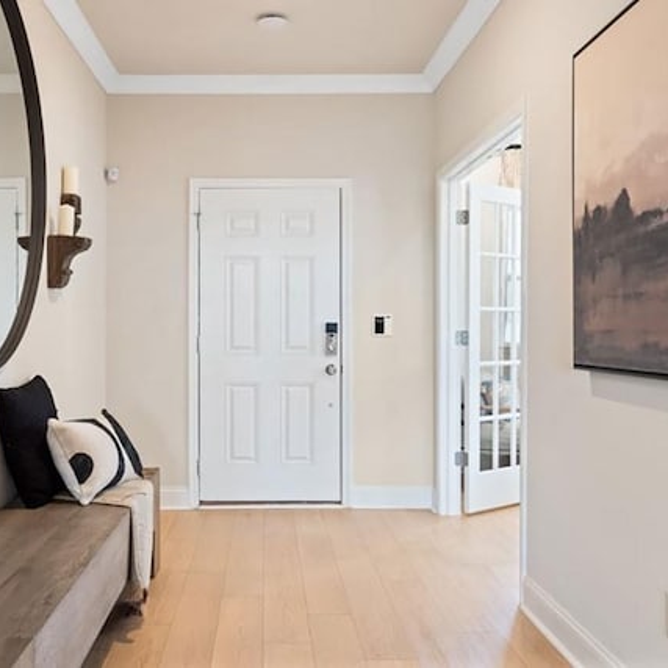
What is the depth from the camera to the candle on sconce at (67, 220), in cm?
295.1
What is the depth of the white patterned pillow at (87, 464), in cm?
238.1
